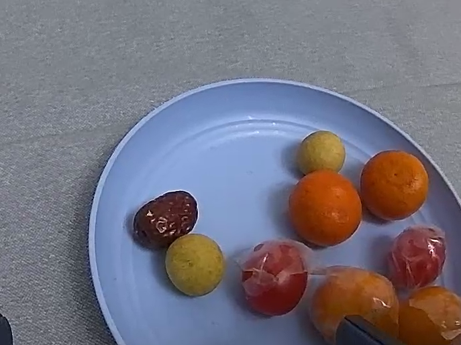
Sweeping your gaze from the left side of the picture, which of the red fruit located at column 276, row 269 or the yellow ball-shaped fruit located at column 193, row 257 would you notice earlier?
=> The yellow ball-shaped fruit.
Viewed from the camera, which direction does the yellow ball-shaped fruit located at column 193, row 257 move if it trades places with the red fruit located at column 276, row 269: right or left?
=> Right.
